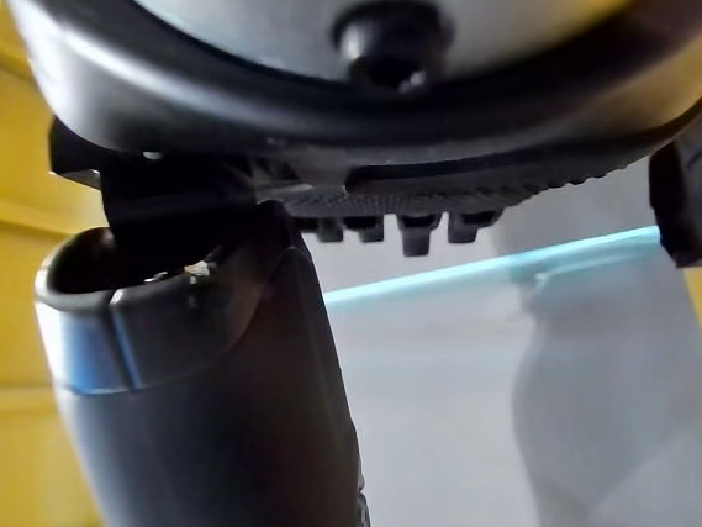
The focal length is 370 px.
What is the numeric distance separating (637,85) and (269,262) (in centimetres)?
6.5

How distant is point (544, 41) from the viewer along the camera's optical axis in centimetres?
5.3

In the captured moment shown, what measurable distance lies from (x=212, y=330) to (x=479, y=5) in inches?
2.28

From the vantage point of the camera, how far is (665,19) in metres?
0.051

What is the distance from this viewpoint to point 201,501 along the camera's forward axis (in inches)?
2.26

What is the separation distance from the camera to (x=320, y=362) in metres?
0.073

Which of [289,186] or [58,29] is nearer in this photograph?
[58,29]

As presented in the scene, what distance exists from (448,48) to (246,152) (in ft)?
0.114

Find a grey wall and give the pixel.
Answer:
(444, 374)

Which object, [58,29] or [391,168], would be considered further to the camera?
[391,168]

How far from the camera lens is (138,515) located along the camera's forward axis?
0.060 meters

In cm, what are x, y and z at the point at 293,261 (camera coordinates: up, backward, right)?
(0.0, -7.4, -1.1)

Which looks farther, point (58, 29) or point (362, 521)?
point (362, 521)

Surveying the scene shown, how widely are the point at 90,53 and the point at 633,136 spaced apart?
86 millimetres

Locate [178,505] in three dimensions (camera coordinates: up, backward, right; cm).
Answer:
(-3.8, -5.9, -2.7)

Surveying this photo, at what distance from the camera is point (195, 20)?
0.169ft

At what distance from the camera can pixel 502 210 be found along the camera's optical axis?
0.302 ft

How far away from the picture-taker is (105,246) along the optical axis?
7.1cm
